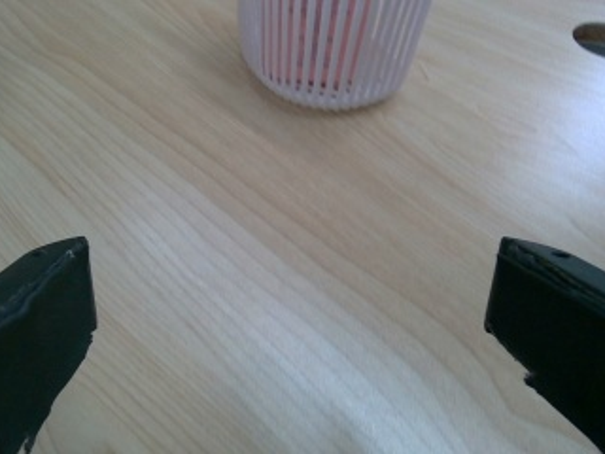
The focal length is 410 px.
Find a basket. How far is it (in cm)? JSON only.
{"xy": [335, 46], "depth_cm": 21.4}
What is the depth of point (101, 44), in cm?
30.9
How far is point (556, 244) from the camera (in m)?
0.204
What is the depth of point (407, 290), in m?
0.192
